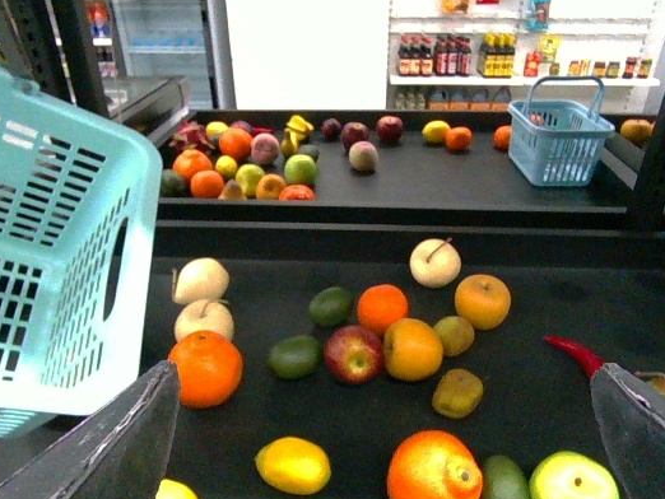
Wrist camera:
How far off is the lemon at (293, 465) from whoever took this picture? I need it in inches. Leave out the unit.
21.7
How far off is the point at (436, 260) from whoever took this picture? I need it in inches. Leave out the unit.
35.1
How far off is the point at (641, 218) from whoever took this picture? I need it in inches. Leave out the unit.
38.1
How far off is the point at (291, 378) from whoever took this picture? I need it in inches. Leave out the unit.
28.1
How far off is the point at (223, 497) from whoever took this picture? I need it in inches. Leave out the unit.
21.8
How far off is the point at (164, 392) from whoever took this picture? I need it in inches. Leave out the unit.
3.7
